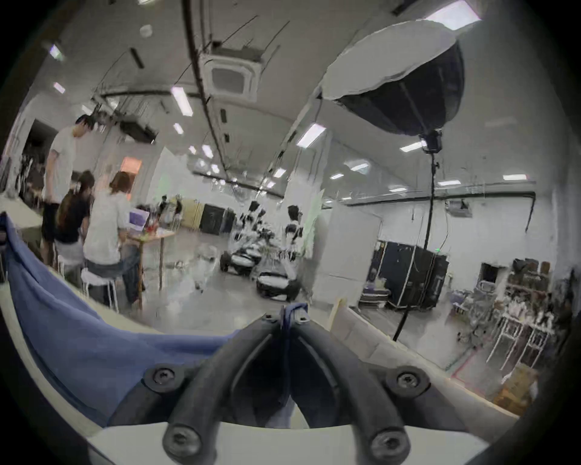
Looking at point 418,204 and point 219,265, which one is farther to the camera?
point 418,204

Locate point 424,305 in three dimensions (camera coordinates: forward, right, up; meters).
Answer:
(3.171, 3.293, -1.778)

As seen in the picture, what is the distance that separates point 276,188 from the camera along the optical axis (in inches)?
298.19

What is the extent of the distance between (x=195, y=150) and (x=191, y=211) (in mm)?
2697

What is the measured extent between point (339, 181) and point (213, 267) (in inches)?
239.89

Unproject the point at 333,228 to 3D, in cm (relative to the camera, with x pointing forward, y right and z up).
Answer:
(278.0, 70.3, 8.0)

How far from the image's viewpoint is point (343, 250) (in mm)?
2812

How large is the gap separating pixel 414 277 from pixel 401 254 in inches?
22.49

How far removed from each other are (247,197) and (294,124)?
13.005ft

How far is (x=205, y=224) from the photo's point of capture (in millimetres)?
6912

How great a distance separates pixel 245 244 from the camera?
11.689 feet

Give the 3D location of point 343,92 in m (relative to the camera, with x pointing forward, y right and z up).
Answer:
(0.553, 0.224, 0.601)

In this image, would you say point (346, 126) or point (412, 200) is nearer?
point (346, 126)

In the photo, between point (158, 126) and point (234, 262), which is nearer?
point (234, 262)

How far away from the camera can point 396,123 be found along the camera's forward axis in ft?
1.999

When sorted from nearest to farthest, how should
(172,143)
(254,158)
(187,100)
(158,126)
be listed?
1. (187,100)
2. (158,126)
3. (172,143)
4. (254,158)

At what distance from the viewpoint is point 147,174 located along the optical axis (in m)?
4.659

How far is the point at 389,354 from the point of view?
431 mm

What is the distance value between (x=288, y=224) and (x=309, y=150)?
4139 millimetres

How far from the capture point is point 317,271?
2798 millimetres

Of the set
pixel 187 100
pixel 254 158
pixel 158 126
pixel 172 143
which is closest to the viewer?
pixel 187 100

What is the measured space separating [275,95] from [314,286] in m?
5.168

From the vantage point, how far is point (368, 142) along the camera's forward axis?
206.82 inches
